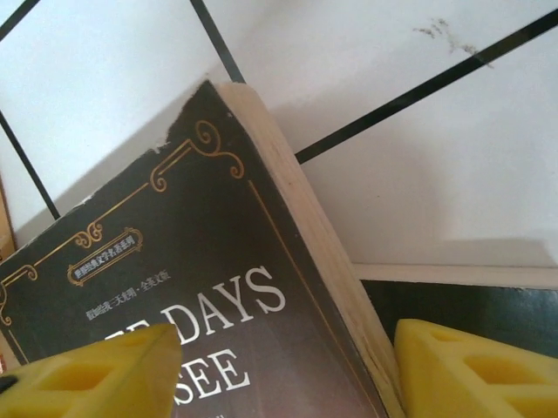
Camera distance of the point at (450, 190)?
about 0.101 m

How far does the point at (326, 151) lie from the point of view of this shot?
about 0.108 m

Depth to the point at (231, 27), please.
about 0.109 m

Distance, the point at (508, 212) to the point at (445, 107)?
about 0.035 m

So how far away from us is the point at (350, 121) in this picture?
about 0.105 m

